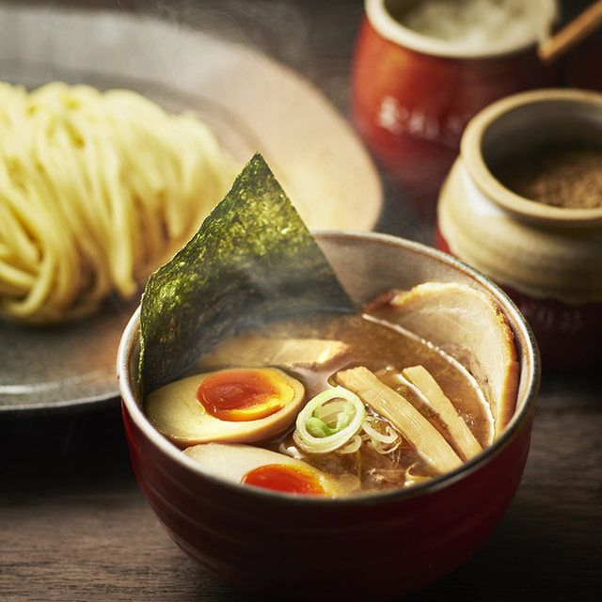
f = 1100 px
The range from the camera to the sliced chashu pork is 435 millimetres.
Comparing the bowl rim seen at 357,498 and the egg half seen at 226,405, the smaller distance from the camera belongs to the bowl rim.
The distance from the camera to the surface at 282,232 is 447 millimetres.
